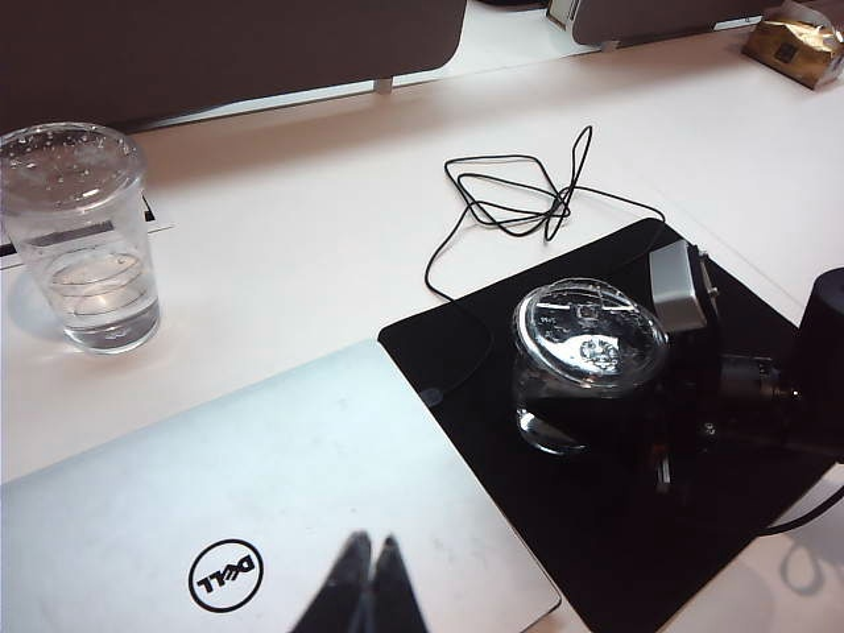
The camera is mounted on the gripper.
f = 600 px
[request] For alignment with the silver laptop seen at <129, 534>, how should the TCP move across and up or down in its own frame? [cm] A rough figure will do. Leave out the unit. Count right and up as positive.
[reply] -17, -20
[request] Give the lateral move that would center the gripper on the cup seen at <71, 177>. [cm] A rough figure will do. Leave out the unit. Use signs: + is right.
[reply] -21
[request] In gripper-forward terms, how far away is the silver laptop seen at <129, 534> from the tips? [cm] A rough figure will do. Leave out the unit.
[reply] 18
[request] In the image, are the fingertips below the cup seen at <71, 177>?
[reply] yes
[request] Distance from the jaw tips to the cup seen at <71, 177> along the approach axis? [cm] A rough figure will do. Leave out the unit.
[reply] 29
